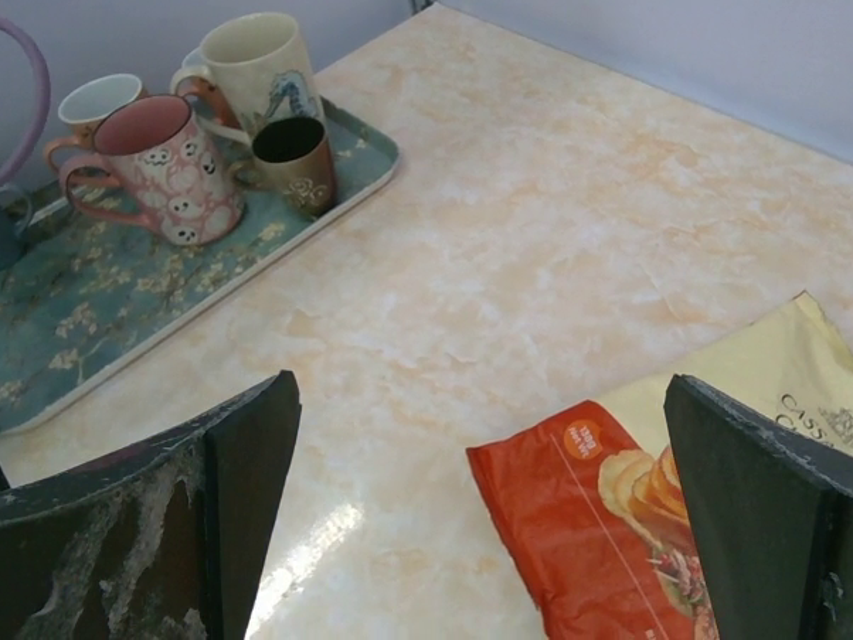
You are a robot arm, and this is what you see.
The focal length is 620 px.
> Grasp planning: width of the mug near (155,150)? A rough figure will do.
0.13 meters, roughly.
> Quick one: depth of the teal floral tray? A rough figure will do.
0.56 meters or so.
